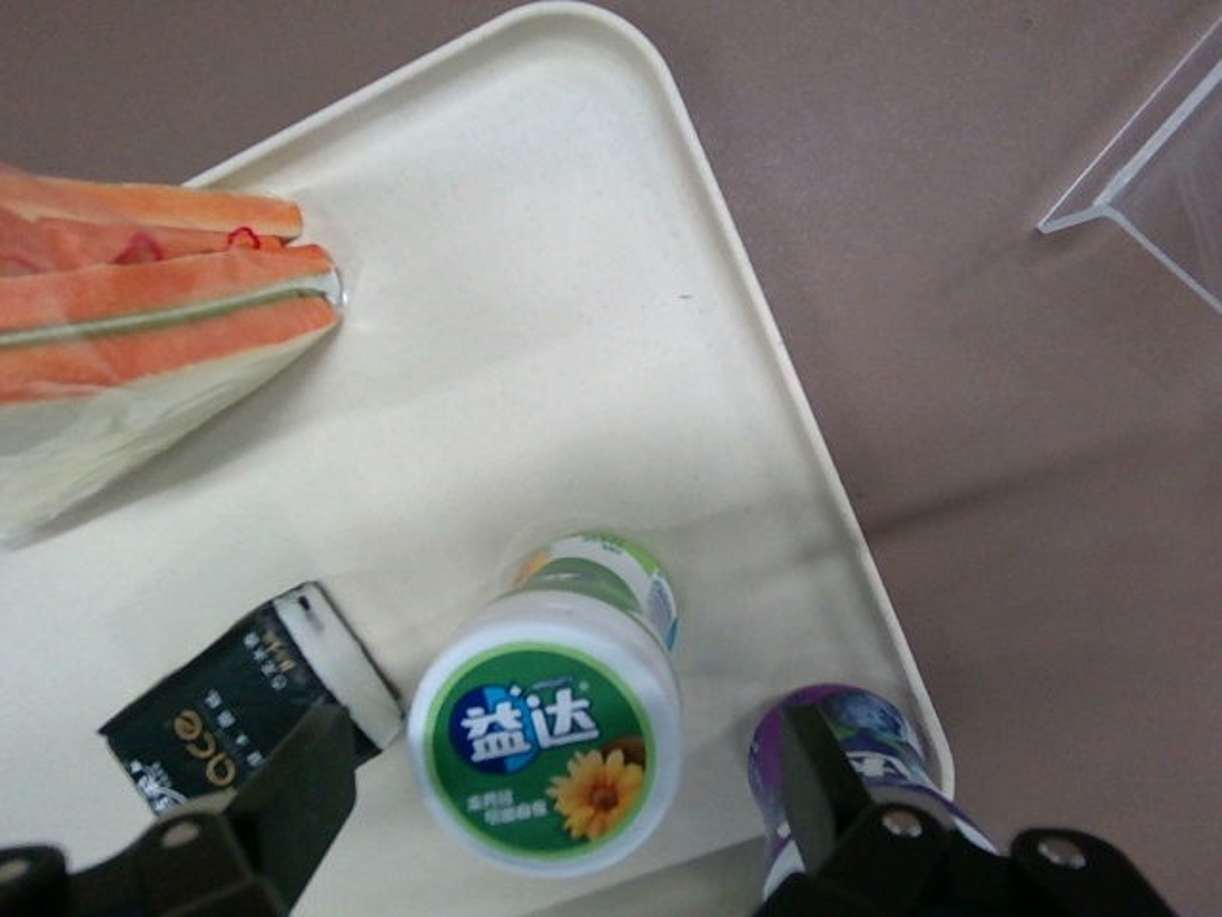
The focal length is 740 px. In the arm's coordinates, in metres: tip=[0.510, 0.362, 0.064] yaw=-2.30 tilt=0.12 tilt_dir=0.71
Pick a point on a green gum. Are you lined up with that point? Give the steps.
Green gum: pixel (548, 734)
Where the gripper would land: (573, 712)
Offset right in the picture ≈ -0.002 m
Offset up in the picture ≈ 0.002 m
Picture right, in the arm's axes = (cos(yaw), sin(yaw)) = (cos(-2.30), sin(-2.30)) = (-0.666, -0.746)
Picture up, in the arm's axes = (-sin(yaw), cos(yaw)) = (0.746, -0.666)
Move = offset right * picture right + offset up * picture up = -0.002 * (-0.666, -0.746) + 0.002 * (0.746, -0.666) = (0.003, 0.000) m
Target = tip + move = (0.510, 0.362) + (0.003, 0.000) = (0.513, 0.362) m
Length of the move = sqrt(0.003^2 + 0.000^2) = 0.003 m
Lined up (within 0.02 m)? 0.003 < 0.02, so yes
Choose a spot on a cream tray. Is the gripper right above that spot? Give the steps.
Cream tray: pixel (575, 344)
Where the gripper would land: (573, 712)
Offset right in the picture ≈ -0.010 m
Offset up in the picture ≈ 0.080 m
Picture right, in the arm's axes = (cos(yaw), sin(yaw)) = (cos(-2.30), sin(-2.30)) = (-0.666, -0.746)
Picture up, in the arm's axes = (-sin(yaw), cos(yaw)) = (0.746, -0.666)
Move = offset right * picture right + offset up * picture up = -0.010 * (-0.666, -0.746) + 0.080 * (0.746, -0.666) = (0.066, -0.046) m
Target = tip + move = (0.510, 0.362) + (0.066, -0.046) = (0.576, 0.316) m
Length of the move = sqrt(0.066^2 + (-0.046)^2) = 0.080 m
Lined up (within 0.02 m)? 0.080 >= 0.02, so no
